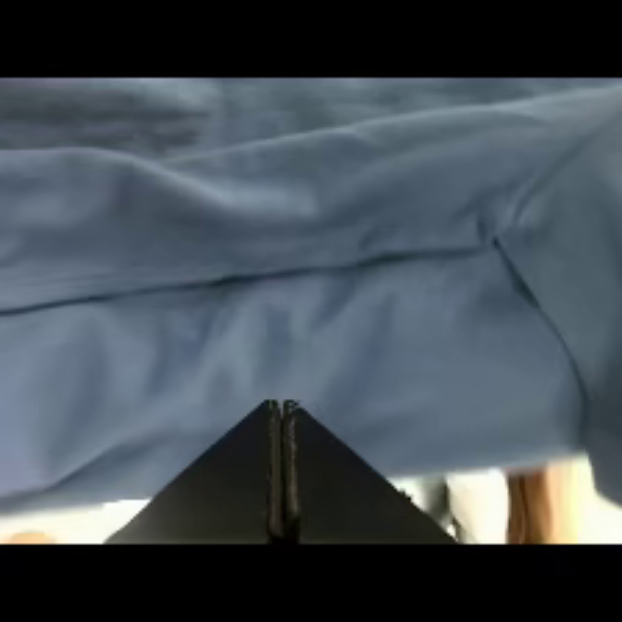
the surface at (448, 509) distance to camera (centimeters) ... 52.1
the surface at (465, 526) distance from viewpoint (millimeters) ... 511
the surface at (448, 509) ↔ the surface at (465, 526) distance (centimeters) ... 1.7
